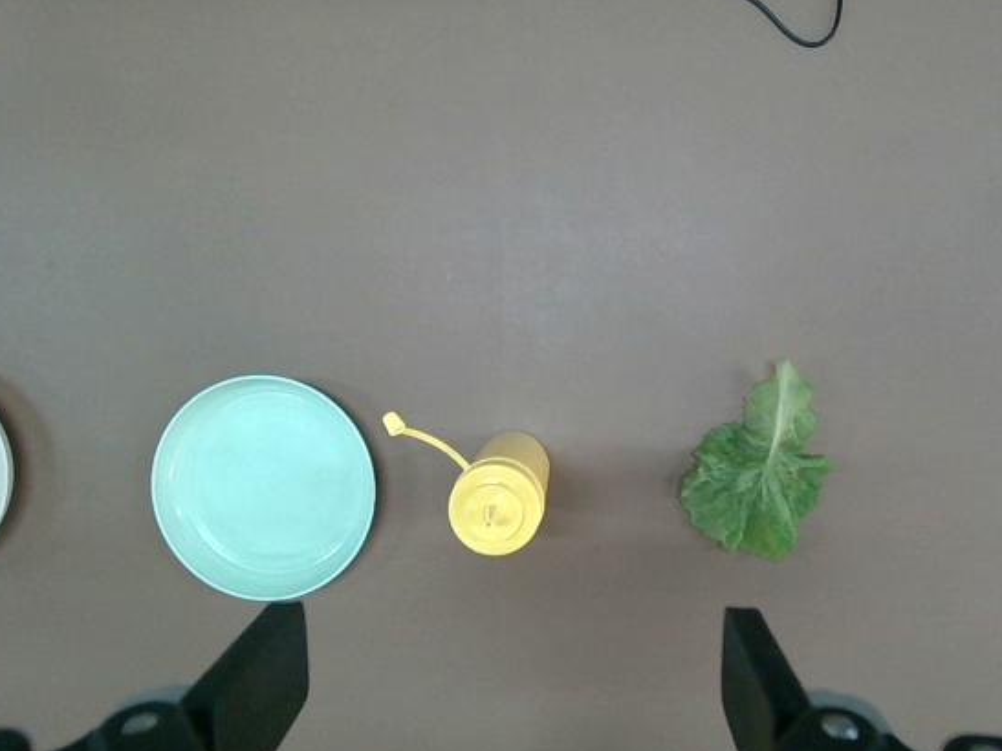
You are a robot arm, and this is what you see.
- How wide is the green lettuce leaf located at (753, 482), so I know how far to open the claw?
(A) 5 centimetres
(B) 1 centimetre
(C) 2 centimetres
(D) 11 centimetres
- (D)
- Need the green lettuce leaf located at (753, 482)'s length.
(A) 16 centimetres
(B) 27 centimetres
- (A)
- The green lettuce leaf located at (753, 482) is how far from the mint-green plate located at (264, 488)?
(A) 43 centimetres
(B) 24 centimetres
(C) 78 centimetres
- (A)
